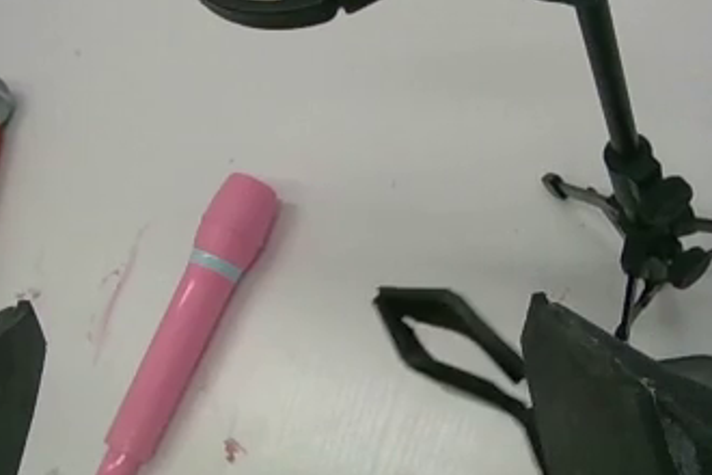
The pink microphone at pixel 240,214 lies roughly 43.0 cm from the fingertips.
